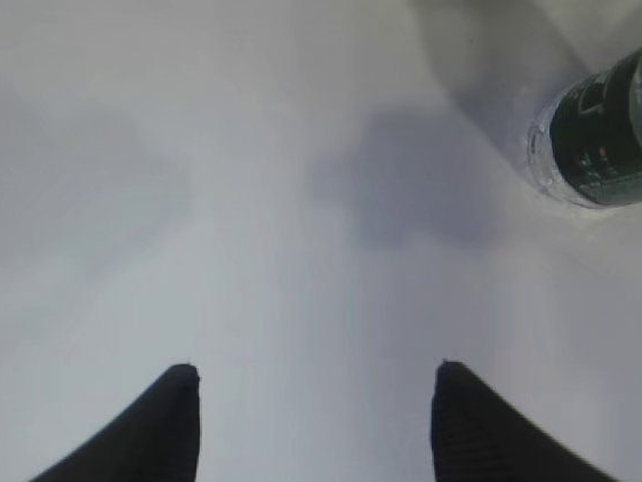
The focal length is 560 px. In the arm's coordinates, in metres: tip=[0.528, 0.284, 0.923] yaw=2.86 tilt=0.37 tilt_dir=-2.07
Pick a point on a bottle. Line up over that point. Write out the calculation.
Bottle: pixel (609, 137)
Spot straight below the gripper: (286, 322)
Gap right in the image ~ 0.115 m
Gap up in the image ~ 0.075 m
Image right, in the arm's axes = (cos(yaw), sin(yaw)) = (cos(2.86), sin(2.86)) = (-0.961, 0.278)
Image up, in the arm's axes = (-sin(yaw), cos(yaw)) = (-0.278, -0.961)
Move = gap right * image right + gap up * image up = 0.115 * (-0.961, 0.278) + 0.075 * (-0.278, -0.961) = (-0.131, -0.040) m
Goal = tip + move = (0.528, 0.284) + (-0.131, -0.040) = (0.397, 0.244) m
Distance to move = sqrt((-0.131)**2 + (-0.040)**2) = 0.137 m
Lined up before the move (within 0.02 m)? 0.137 >= 0.02, so no
